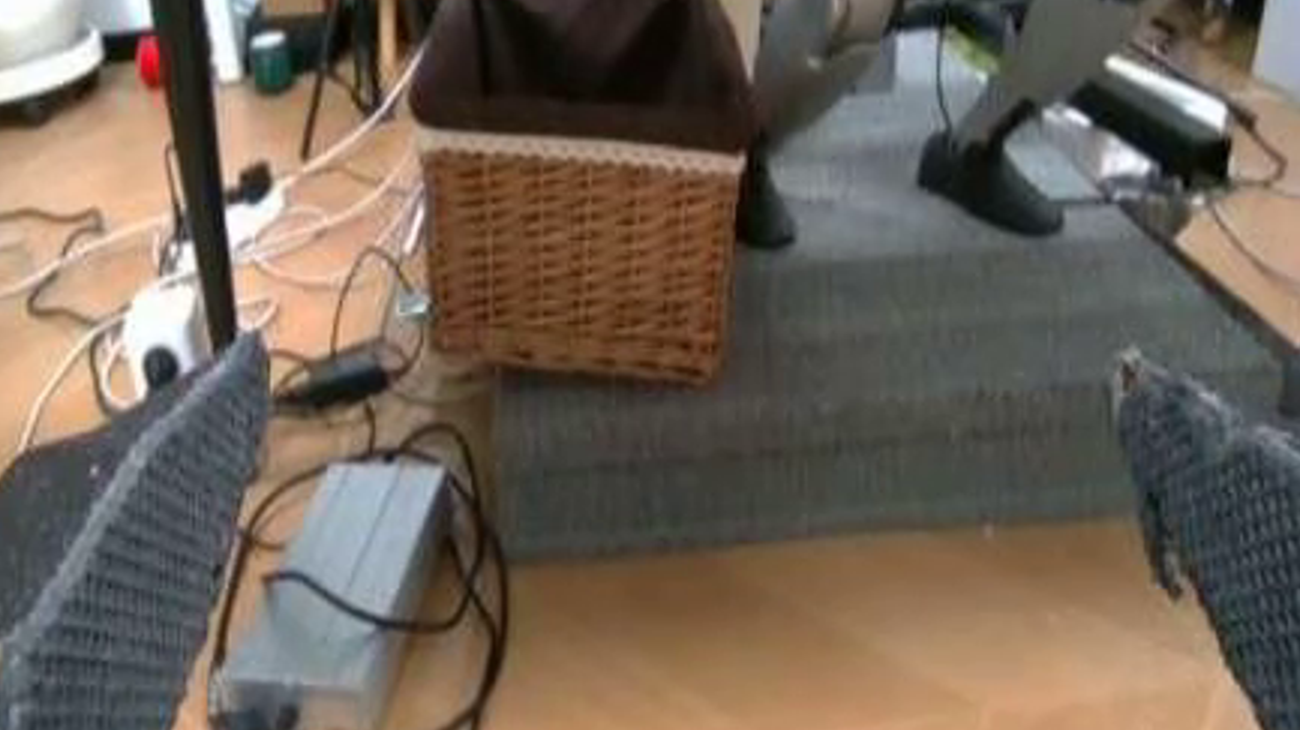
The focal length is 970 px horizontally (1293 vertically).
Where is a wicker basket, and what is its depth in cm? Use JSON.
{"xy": [580, 250], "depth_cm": 93.9}
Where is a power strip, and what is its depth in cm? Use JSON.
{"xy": [322, 665], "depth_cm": 85.0}
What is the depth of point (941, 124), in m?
1.463
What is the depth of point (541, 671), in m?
0.881
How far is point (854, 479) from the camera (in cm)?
96.6
